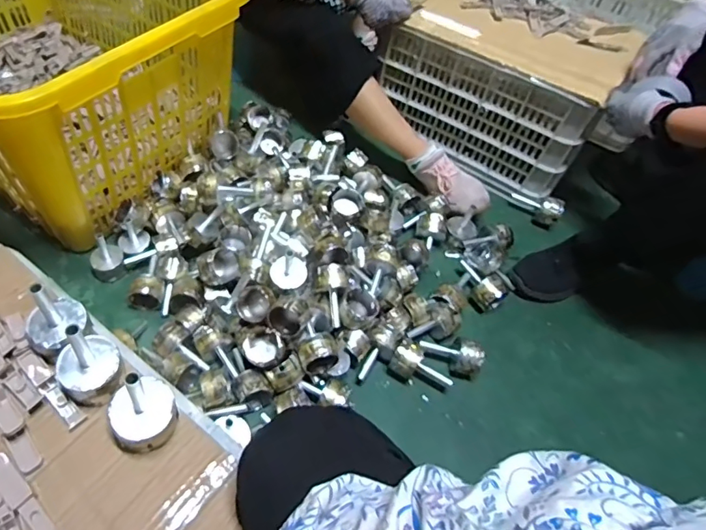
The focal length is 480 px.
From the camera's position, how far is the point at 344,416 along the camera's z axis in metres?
0.448

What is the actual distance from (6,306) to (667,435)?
105.0cm

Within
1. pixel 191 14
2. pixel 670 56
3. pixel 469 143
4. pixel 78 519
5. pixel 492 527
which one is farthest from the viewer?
pixel 469 143

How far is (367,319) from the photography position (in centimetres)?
86.8

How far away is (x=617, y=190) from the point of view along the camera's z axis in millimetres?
1271

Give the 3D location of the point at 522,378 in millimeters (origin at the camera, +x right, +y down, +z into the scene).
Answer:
(298, 204, 938)

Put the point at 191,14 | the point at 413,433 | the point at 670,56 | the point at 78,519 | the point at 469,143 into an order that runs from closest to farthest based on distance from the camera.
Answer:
the point at 78,519 → the point at 191,14 → the point at 413,433 → the point at 670,56 → the point at 469,143

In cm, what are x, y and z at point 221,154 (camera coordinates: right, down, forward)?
(-29.7, -24.8, 103.6)

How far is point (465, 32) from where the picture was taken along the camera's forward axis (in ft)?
3.546

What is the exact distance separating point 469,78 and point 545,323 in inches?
21.28

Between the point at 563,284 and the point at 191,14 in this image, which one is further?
the point at 563,284

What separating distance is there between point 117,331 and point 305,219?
1.246ft

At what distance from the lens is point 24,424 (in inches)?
17.10

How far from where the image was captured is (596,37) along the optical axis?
3.736ft

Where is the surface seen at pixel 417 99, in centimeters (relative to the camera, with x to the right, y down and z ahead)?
(15.0, -40.3, 119.5)

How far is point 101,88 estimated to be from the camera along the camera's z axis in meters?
0.668

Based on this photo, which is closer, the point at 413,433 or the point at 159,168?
the point at 413,433

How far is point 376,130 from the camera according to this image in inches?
43.62

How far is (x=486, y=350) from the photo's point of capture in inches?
37.73

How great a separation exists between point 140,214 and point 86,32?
2.328 feet

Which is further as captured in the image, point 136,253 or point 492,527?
point 136,253

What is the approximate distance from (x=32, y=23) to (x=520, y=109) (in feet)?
4.288

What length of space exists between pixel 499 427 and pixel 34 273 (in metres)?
0.766
